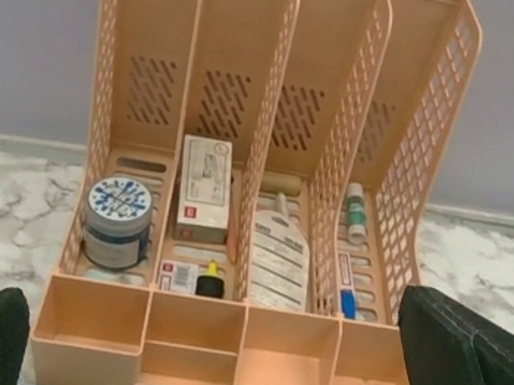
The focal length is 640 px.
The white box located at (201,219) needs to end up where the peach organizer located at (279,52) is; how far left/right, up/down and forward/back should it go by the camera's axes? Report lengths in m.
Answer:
right 0.076, up 0.152, back 0.078
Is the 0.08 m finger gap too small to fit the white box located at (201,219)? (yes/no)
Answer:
no
